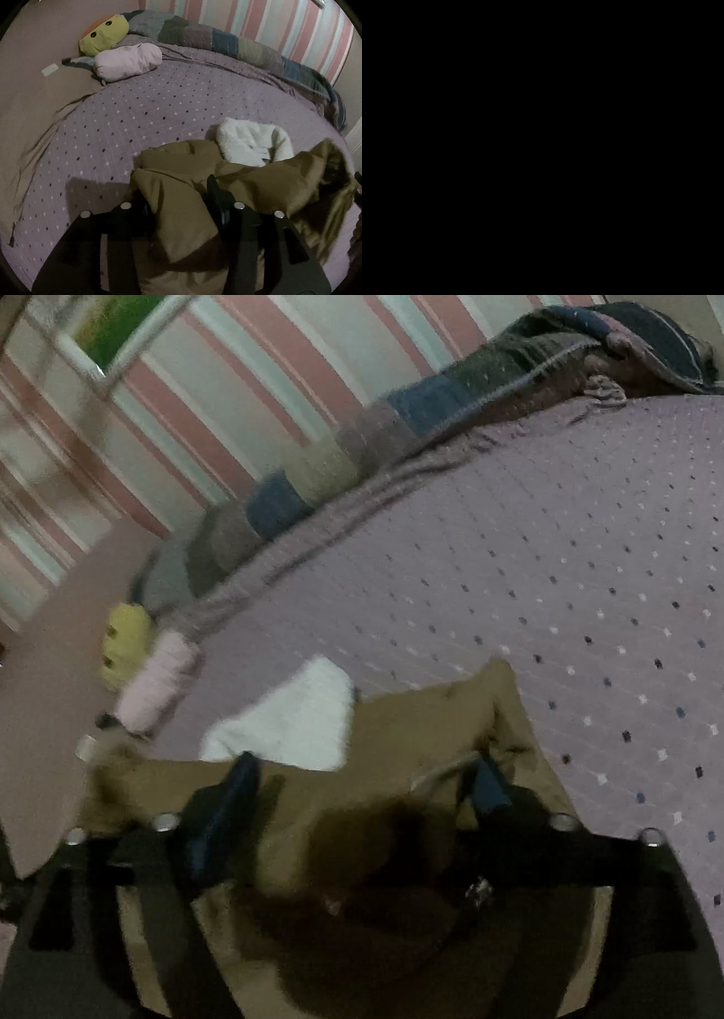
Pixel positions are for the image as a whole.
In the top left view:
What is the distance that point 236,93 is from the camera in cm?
51.6

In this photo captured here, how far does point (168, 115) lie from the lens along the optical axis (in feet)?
1.22

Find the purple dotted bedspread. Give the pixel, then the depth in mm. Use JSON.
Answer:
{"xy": [135, 118], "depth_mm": 354}

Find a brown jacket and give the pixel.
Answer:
(181, 188)

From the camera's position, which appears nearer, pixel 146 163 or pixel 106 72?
pixel 146 163

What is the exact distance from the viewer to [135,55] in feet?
1.44

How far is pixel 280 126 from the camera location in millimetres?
446

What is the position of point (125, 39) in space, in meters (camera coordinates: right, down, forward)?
(-0.301, -0.588, 0.560)

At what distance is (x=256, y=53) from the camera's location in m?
0.60

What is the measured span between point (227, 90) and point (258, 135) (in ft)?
0.83

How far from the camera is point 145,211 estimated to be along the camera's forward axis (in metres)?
0.07

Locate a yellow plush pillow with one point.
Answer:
[104, 33]

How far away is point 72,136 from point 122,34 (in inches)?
25.22

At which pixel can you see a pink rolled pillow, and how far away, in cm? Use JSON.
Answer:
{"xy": [128, 61], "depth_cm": 42.8}

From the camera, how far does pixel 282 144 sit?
307 mm

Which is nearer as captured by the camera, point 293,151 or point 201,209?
point 201,209

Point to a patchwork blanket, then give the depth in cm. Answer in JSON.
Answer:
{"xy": [226, 40], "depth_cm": 59.9}

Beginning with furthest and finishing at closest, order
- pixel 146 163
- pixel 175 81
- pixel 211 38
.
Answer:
1. pixel 211 38
2. pixel 175 81
3. pixel 146 163

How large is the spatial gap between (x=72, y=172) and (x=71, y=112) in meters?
0.22

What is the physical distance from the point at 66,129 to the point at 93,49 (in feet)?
1.65

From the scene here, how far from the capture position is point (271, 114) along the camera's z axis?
476 mm

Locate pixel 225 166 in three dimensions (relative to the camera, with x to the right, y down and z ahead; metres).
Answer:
(0.076, 0.035, 0.228)

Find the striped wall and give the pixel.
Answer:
(282,24)
